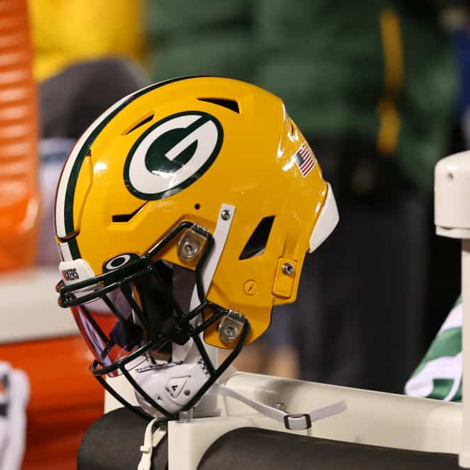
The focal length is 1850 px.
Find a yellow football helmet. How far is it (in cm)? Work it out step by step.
Pixel: (184, 229)
Edge pixels: (139, 412), (241, 82)
Size in pixels = sqrt((241 - 139)**2 + (412 - 82)**2) = 345 px
True size ~ 36.4 cm
Distance = focal length * true size / size in pixels = 1850 * 36.4 / 345 = 195.2 cm
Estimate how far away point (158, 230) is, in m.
1.92
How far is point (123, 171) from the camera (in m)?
1.93
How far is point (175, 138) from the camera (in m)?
1.93
